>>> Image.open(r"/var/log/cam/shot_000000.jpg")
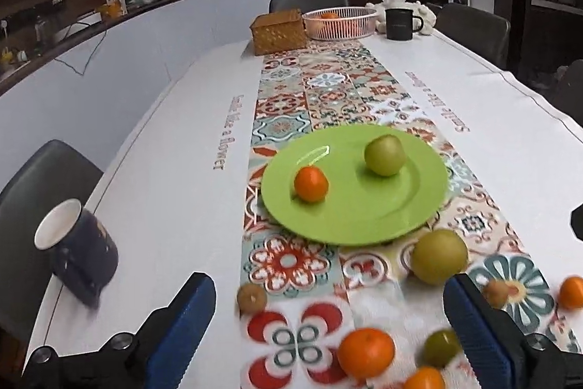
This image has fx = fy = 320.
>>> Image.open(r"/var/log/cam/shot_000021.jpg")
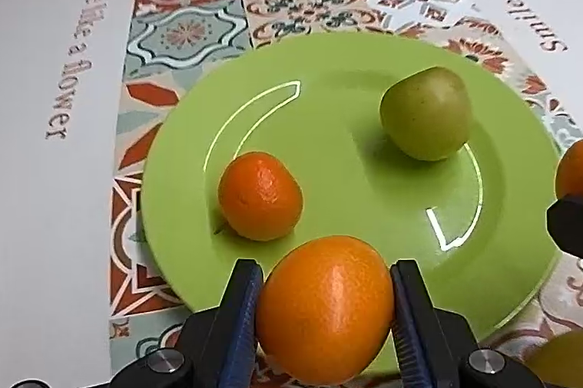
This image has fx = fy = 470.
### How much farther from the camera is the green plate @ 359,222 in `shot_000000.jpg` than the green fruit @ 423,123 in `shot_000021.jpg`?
4.0 inches.

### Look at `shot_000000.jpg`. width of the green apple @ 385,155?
1.9 inches.

